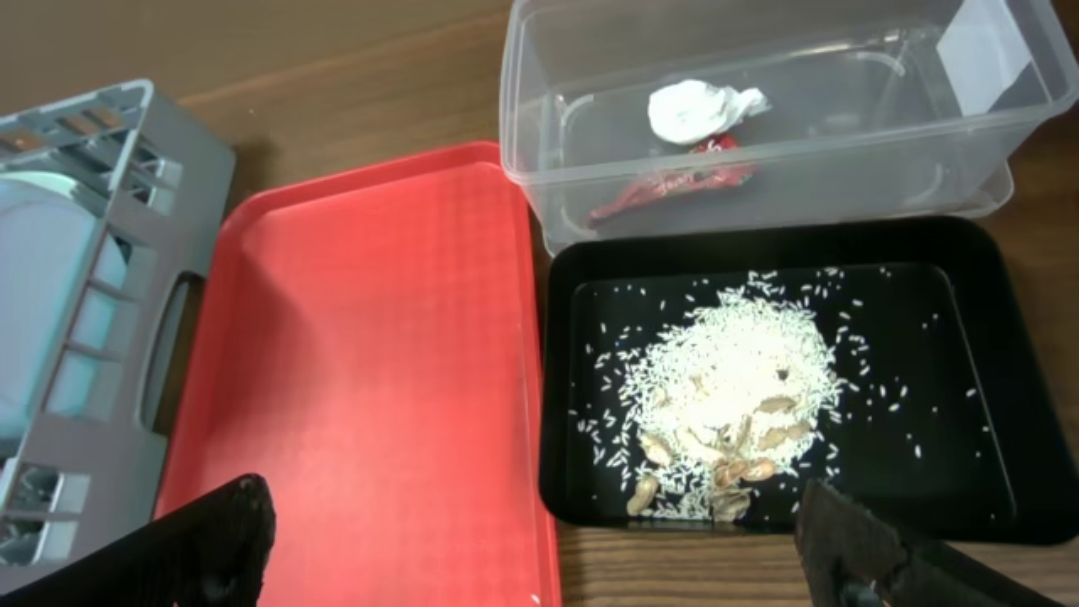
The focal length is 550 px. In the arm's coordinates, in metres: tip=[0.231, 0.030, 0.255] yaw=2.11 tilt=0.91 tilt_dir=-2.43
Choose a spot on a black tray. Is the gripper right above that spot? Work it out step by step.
Black tray: pixel (987, 489)
Where the gripper would land: (630, 553)
Gap right in the picture: about 0.196 m
Gap up in the picture: about 0.031 m
Picture right, in the arm's axes = (cos(yaw), sin(yaw)) = (cos(2.11), sin(2.11)) = (-0.513, 0.858)
Picture up, in the arm's axes = (-sin(yaw), cos(yaw)) = (-0.858, -0.513)
Move = gap right * picture right + gap up * picture up = 0.196 * (-0.513, 0.858) + 0.031 * (-0.858, -0.513) = (-0.127, 0.152) m
New position = tip + move = (0.231, 0.030) + (-0.127, 0.152) = (0.104, 0.182) m
Distance to move = sqrt((-0.127)^2 + 0.152^2) = 0.198 m
Lined up (within 0.02 m)? 0.198 >= 0.02, so no
